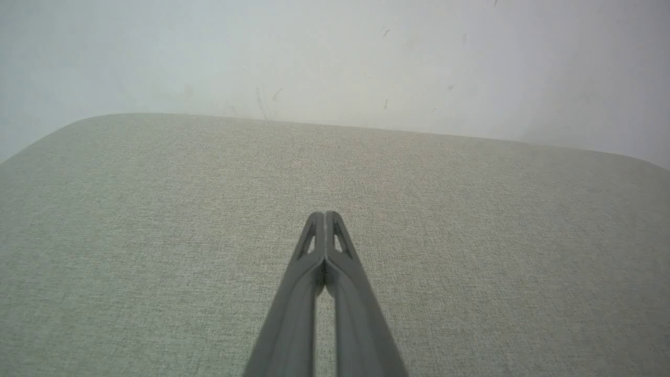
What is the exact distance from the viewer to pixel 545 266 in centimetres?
19.9

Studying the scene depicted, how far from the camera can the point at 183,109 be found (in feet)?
1.81

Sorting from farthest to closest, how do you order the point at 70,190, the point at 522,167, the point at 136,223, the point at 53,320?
the point at 522,167 > the point at 70,190 > the point at 136,223 > the point at 53,320

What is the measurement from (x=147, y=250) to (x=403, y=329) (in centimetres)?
18.5

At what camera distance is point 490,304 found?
0.17 metres

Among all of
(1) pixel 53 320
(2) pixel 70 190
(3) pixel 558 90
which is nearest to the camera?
(1) pixel 53 320

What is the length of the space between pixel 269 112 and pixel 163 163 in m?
0.32

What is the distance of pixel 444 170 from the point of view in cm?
30.3

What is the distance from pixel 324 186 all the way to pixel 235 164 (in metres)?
0.10

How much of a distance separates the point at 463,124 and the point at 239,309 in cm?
58.8

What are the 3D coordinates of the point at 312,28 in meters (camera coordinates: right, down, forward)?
(-0.039, -0.274, 0.459)

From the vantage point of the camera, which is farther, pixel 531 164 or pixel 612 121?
pixel 612 121

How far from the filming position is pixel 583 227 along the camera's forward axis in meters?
0.24

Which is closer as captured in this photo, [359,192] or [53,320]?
[53,320]

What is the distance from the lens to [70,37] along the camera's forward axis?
1.492 ft

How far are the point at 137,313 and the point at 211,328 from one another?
0.05m

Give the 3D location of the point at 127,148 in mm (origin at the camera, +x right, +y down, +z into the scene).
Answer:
(-245, -37, 298)

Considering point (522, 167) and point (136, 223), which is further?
point (522, 167)

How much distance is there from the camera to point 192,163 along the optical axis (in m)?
0.28

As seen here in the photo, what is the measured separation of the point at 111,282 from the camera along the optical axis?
0.16 metres

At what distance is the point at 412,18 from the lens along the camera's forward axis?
44.9 centimetres

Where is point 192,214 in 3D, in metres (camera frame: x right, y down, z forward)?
(-0.119, 0.029, 0.214)

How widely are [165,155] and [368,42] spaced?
0.39 meters
